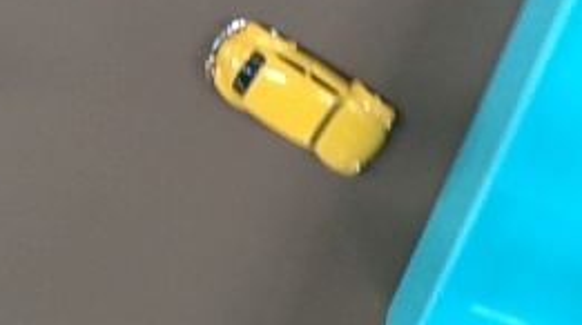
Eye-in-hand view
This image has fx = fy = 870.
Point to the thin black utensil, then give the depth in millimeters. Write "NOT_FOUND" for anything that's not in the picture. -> NOT_FOUND
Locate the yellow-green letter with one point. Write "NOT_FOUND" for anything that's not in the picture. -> NOT_FOUND
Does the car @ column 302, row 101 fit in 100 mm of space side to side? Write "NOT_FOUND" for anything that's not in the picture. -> Yes
